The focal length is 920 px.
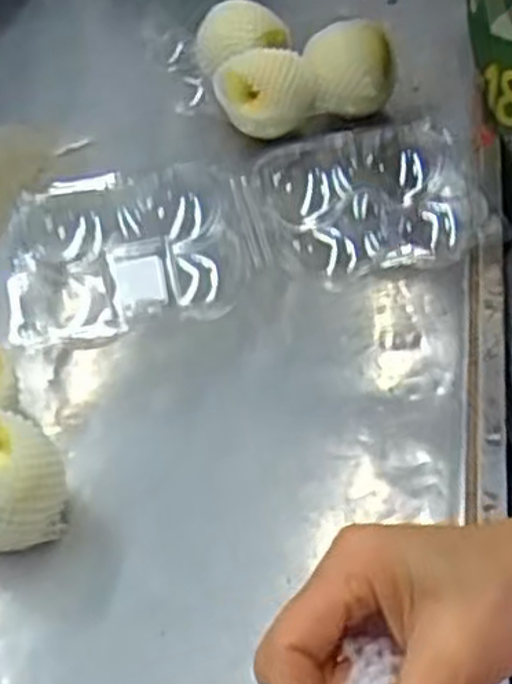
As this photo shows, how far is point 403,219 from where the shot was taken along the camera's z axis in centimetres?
83.8

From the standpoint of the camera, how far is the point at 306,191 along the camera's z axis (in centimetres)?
88.0

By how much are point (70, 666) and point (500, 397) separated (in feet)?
1.154

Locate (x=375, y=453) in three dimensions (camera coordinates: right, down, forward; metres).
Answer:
(0.092, 0.085, 0.703)

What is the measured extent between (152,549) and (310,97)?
513mm

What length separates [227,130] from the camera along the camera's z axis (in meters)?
0.962

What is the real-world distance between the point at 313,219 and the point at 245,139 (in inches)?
6.60

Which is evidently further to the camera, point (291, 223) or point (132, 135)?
point (132, 135)

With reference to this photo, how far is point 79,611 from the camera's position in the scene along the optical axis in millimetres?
637

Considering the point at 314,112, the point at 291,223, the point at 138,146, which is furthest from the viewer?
the point at 138,146

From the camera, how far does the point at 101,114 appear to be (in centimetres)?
111.1

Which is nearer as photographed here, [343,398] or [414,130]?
[343,398]

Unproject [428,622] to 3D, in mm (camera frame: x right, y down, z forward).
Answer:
(56, 91, 296)

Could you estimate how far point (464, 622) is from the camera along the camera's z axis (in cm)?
29.5

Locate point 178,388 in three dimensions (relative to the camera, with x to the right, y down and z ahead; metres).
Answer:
(-0.064, 0.039, 0.784)

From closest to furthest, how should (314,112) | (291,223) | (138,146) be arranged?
(291,223) → (314,112) → (138,146)

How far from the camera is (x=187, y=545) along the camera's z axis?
0.670 m

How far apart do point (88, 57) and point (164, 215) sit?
493 millimetres

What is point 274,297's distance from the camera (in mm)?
817

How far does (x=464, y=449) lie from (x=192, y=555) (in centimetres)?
21.4

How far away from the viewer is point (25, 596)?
25.58 inches

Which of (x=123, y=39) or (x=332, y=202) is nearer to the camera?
(x=332, y=202)

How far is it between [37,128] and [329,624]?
2.909 feet
